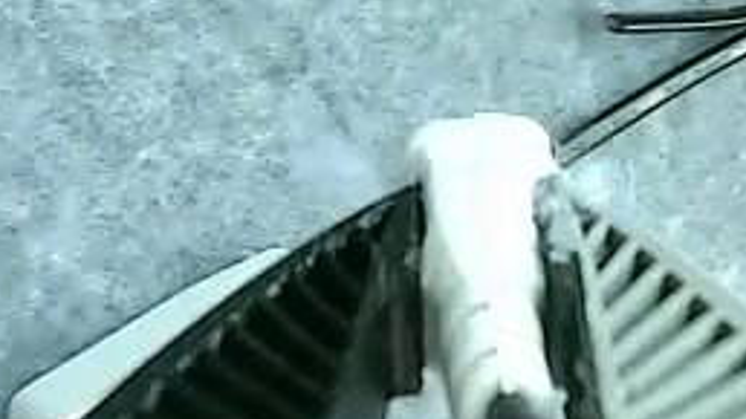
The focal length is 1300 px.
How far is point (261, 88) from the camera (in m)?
0.213
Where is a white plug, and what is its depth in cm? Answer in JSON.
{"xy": [484, 166], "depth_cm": 13.5}
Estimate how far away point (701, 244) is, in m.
0.278
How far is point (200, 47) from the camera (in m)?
0.207
